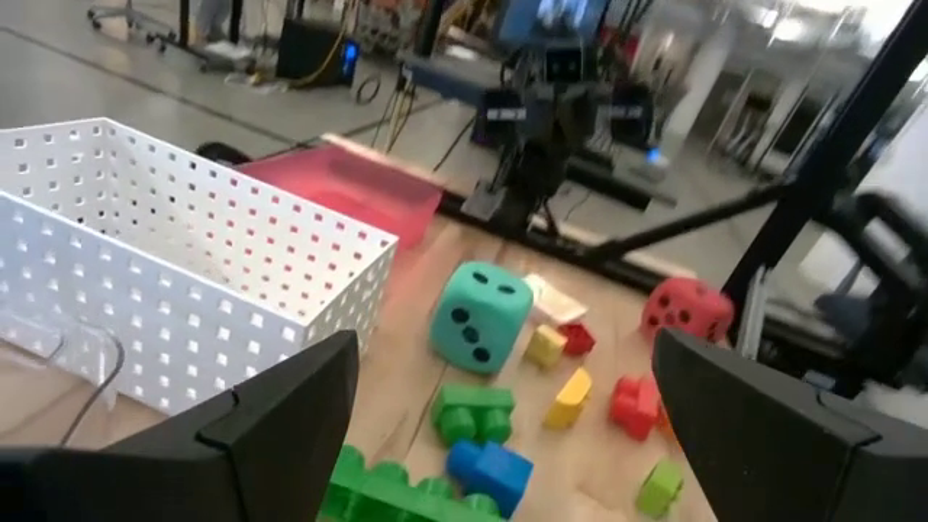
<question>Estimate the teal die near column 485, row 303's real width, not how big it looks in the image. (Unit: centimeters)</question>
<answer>7.8 cm</answer>
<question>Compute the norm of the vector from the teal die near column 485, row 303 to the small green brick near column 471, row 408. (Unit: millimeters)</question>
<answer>94 mm</answer>
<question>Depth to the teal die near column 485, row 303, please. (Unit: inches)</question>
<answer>16.7 in</answer>
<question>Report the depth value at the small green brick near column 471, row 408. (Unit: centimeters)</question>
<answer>37.6 cm</answer>
